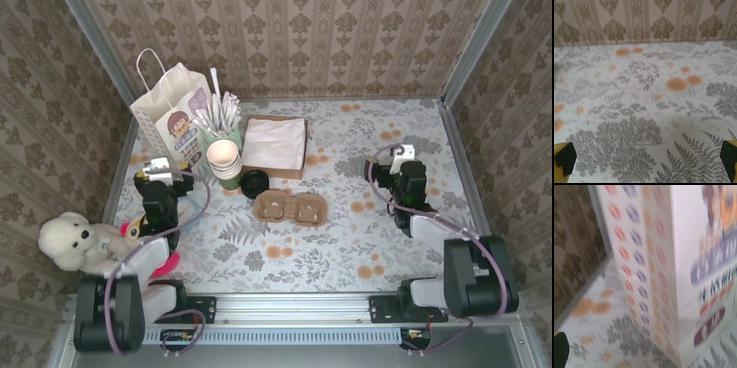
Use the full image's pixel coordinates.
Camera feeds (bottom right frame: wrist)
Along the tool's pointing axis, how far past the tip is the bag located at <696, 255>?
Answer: 0.061 meters
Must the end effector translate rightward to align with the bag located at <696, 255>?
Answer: yes
